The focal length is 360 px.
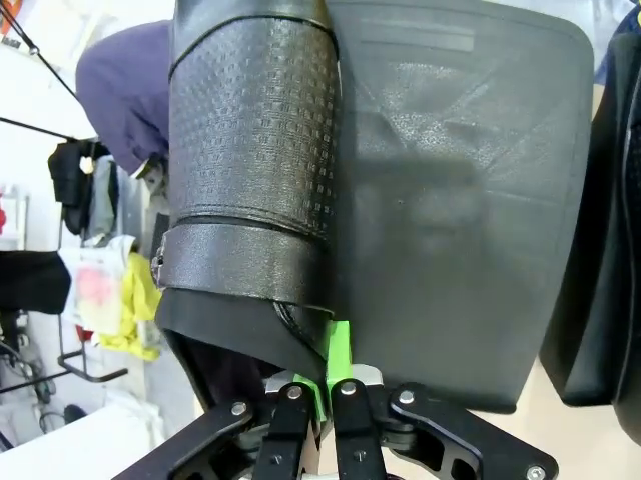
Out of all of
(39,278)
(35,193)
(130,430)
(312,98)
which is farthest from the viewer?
(35,193)

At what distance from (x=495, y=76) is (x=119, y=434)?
5.839 ft

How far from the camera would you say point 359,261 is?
0.715 feet

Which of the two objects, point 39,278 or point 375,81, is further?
point 39,278

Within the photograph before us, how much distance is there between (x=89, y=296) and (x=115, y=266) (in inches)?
8.51

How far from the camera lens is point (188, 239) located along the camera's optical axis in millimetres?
113

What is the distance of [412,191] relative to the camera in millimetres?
200

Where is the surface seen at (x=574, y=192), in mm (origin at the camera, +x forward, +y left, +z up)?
(171, -143, 31)

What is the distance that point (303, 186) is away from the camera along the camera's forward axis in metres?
0.12

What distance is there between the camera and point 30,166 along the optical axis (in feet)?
5.79

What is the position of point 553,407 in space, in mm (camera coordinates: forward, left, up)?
(257, -206, -144)

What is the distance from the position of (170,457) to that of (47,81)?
8.775 ft

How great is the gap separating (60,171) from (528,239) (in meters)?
1.71

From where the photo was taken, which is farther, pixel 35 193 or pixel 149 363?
pixel 35 193

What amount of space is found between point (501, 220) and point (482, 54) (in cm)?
9.5

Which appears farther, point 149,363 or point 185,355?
point 149,363

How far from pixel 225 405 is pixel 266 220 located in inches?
2.38

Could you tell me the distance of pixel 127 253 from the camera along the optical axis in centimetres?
127.6

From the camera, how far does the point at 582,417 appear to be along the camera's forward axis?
0.25 metres

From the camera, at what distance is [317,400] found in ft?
0.37

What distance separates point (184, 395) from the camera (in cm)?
142.4

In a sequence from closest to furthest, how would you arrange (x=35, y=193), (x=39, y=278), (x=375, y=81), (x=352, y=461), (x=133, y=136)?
(x=352, y=461)
(x=375, y=81)
(x=133, y=136)
(x=39, y=278)
(x=35, y=193)

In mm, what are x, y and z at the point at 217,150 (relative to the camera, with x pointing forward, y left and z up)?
(116, 35, 32)
